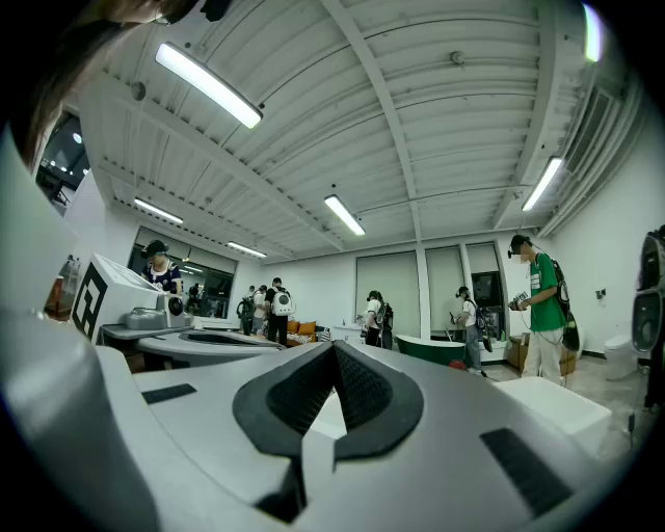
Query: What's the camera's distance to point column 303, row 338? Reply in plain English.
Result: Roughly 3.57 m from the viewpoint.
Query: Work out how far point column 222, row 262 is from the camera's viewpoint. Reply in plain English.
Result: 4.93 m from the camera.
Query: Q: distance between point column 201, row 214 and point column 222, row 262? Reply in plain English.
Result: Around 2.56 m, point to point.
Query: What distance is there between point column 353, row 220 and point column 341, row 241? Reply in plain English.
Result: Roughly 1.57 m in a straight line.
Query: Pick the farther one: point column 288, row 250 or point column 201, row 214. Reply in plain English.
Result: Point column 288, row 250 lies farther out.
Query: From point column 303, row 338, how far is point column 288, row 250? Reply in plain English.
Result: The distance is about 2.76 m.
